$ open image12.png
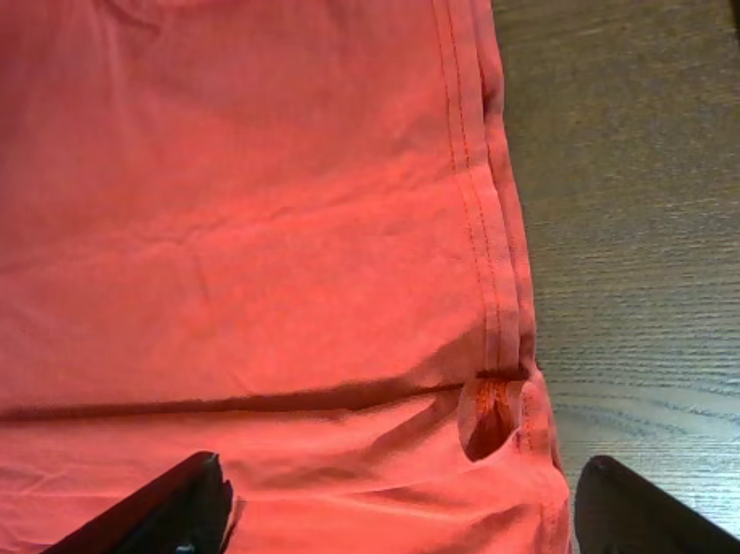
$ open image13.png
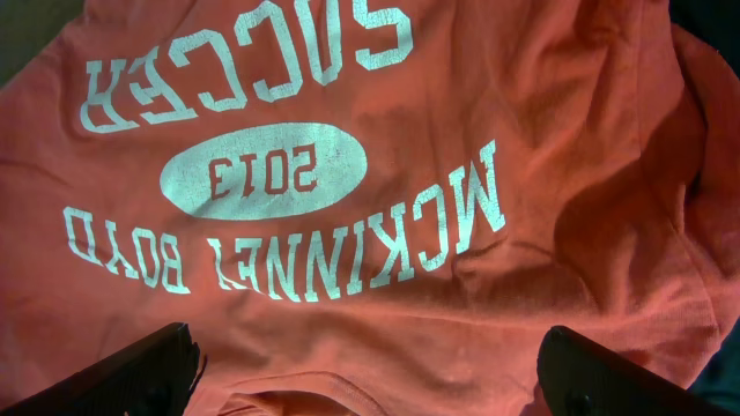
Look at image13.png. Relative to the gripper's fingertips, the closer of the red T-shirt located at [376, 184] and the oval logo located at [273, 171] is the red T-shirt.
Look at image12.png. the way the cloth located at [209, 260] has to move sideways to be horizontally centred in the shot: right.
